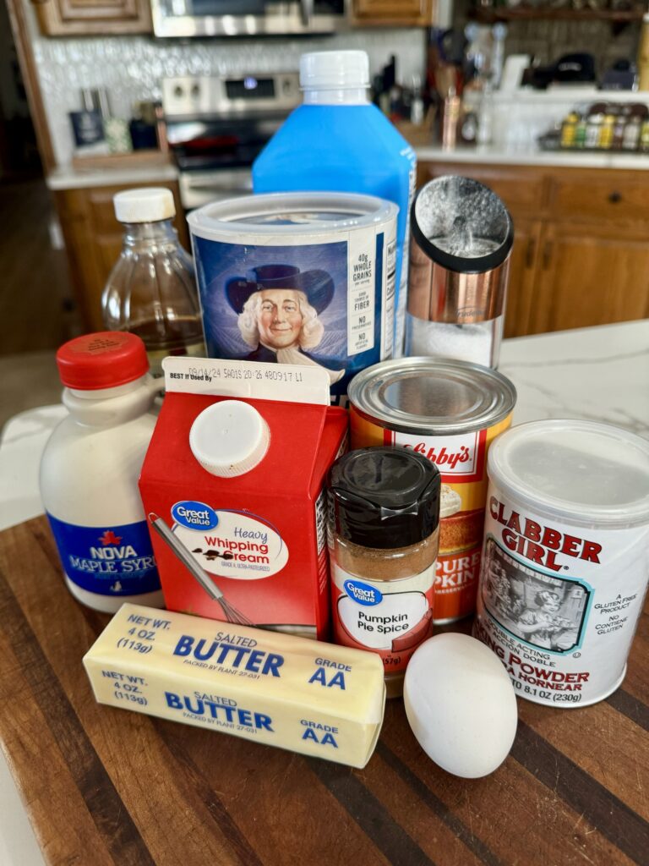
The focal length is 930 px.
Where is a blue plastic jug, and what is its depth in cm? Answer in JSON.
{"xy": [344, 150], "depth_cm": 51.5}
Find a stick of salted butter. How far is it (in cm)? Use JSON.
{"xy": [242, 682], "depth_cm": 39.7}
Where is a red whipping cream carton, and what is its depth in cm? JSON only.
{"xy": [243, 493], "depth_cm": 39.8}
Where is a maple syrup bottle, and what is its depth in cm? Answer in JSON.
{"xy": [102, 472], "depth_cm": 43.7}
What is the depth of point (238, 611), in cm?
43.6
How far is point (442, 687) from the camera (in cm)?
38.2
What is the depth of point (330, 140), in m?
0.516
